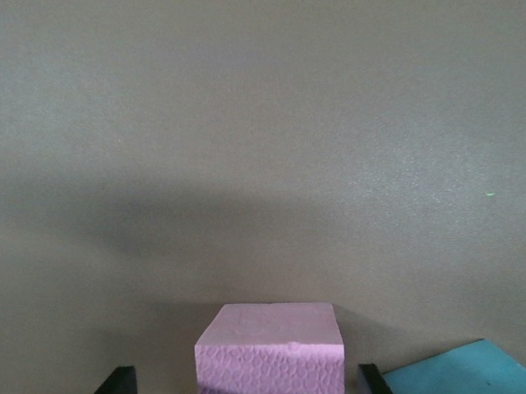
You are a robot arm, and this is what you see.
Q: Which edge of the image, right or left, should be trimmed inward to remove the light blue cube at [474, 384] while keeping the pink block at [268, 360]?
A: right
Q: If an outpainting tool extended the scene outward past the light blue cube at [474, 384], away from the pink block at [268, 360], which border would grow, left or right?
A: right
